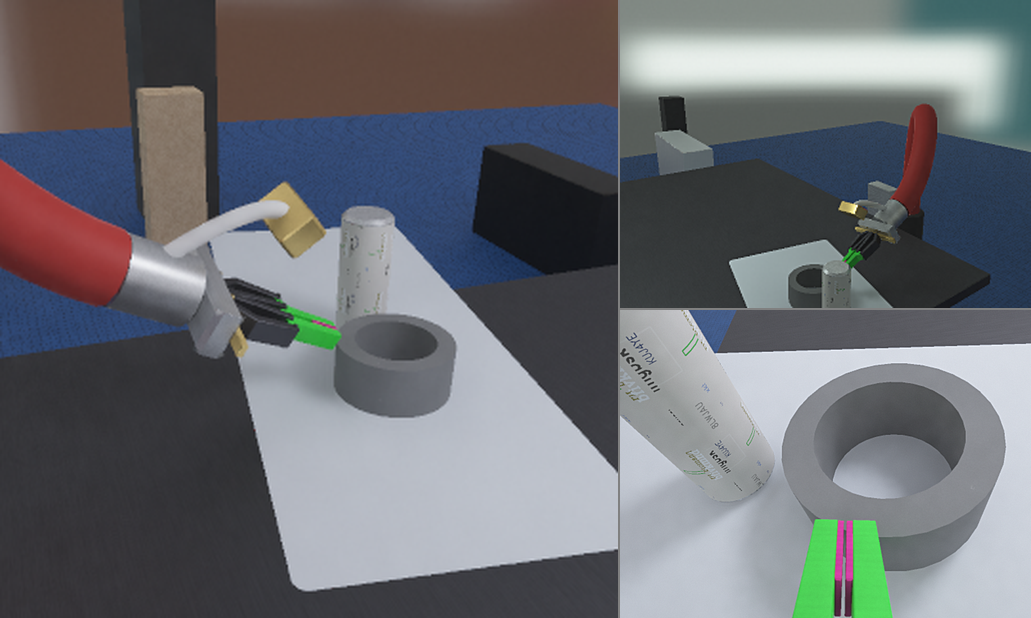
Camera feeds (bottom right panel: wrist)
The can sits 0.093 m from the gripper's fingertips.
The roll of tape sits 0.101 m from the gripper's fingertips.
